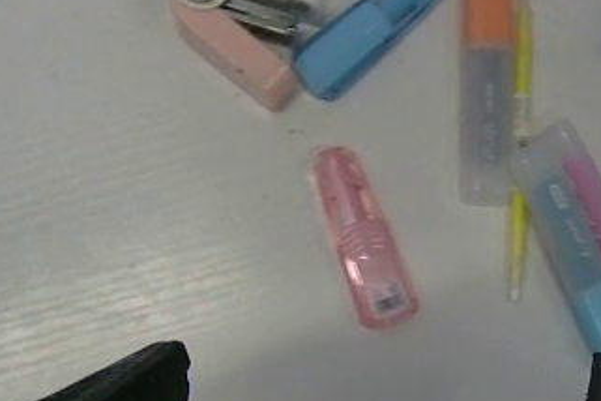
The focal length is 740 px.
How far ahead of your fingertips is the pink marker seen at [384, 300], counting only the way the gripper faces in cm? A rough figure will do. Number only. 12
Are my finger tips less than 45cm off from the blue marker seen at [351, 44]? yes
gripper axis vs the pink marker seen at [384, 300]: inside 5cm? no
